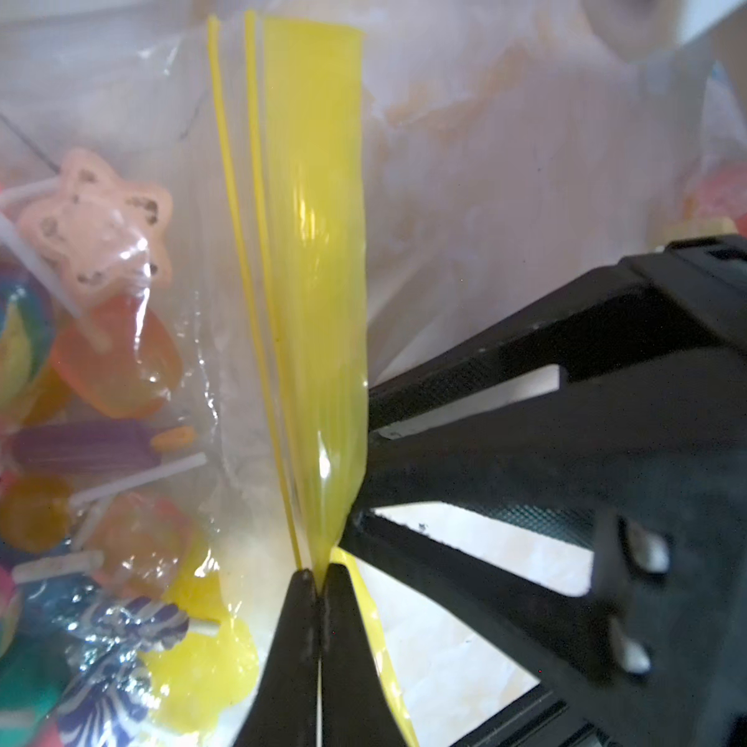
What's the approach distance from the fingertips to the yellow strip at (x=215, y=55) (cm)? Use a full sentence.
Projected onto the approach axis, the distance from the fingertips to the yellow strip at (x=215, y=55) comes to 4.3 cm.
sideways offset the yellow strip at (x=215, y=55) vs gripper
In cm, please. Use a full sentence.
To line the gripper up with the yellow strip at (x=215, y=55), it needs to move 2.0 cm left.
